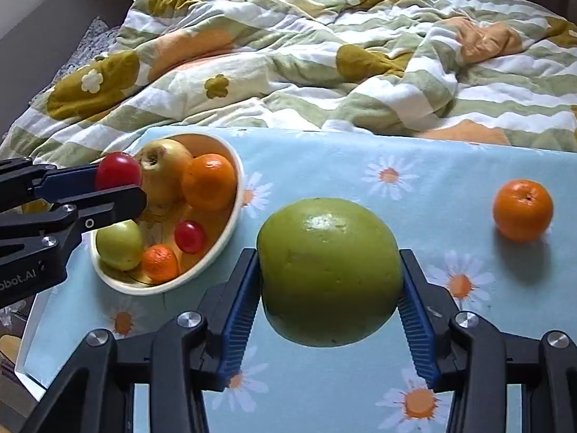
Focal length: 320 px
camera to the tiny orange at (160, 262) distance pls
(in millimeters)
259mm
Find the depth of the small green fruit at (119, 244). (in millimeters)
256mm
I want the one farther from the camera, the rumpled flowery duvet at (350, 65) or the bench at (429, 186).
the rumpled flowery duvet
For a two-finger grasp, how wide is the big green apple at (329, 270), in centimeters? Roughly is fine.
4cm
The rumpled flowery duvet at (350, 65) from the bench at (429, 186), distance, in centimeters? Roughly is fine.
47cm
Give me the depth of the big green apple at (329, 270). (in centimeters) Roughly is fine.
9cm
